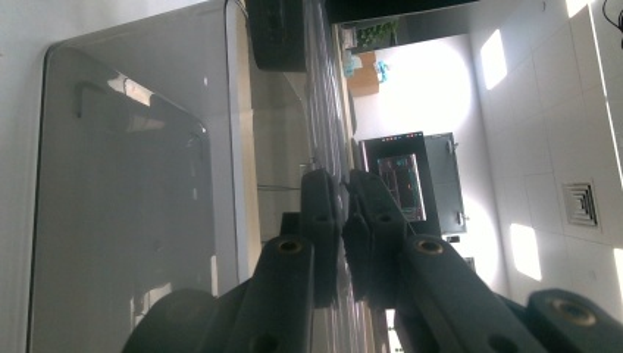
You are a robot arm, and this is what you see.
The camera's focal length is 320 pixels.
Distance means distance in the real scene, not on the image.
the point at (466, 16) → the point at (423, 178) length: 3.07 metres
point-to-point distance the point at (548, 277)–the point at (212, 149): 3.80 metres
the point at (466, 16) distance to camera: 3.77 metres
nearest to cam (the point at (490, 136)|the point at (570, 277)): The point at (570, 277)
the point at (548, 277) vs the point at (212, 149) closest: The point at (212, 149)
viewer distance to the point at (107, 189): 0.19 metres
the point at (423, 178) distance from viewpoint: 1.71 metres
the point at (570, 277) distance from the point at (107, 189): 3.65 metres
